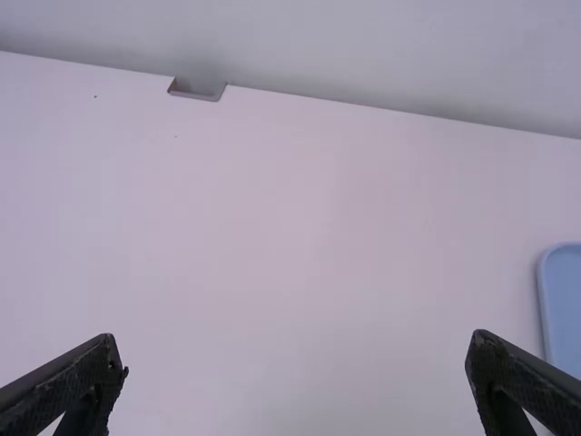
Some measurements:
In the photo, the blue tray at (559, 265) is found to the right of the gripper.
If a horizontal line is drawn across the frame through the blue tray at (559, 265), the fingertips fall below it.
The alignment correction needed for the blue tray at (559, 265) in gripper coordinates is 0.220 metres right and 0.087 metres down.
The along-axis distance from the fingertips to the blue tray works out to 0.178 metres.
